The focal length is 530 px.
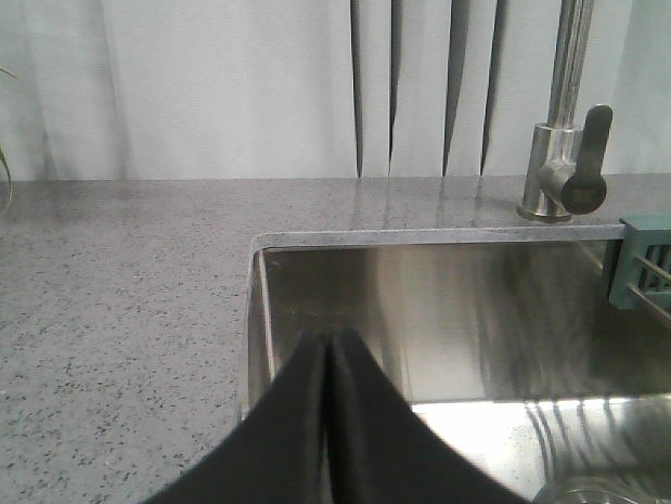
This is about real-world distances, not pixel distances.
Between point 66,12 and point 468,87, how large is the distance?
44.8 cm

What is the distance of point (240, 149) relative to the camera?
63.6cm

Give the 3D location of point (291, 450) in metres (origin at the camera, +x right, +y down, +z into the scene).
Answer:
(-0.006, 0.026, 0.072)

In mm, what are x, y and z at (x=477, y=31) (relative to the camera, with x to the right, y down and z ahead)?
(159, -247, 596)

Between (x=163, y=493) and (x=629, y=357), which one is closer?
(x=163, y=493)

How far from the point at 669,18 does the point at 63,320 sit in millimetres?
705

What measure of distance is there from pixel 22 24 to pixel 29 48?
0.024 metres

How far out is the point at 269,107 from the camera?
619mm

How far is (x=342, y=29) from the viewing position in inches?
23.06

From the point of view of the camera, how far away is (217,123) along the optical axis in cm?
61.9

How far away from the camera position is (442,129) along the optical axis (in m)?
0.643

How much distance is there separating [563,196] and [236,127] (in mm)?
363

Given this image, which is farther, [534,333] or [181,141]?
[181,141]

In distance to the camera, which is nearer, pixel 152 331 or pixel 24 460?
pixel 24 460

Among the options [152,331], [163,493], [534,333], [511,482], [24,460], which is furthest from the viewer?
[534,333]

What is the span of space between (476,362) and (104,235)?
38.8cm

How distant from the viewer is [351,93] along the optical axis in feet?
2.016

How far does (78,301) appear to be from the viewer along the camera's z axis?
0.371m

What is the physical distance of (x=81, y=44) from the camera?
22.33 inches

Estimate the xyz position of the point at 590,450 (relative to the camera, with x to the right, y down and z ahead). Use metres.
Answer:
(0.249, 0.194, 0.543)

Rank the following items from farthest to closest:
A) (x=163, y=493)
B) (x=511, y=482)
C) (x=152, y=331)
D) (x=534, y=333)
(x=534, y=333)
(x=511, y=482)
(x=152, y=331)
(x=163, y=493)

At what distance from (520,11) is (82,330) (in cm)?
54.3

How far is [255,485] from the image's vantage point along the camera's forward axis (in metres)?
0.064
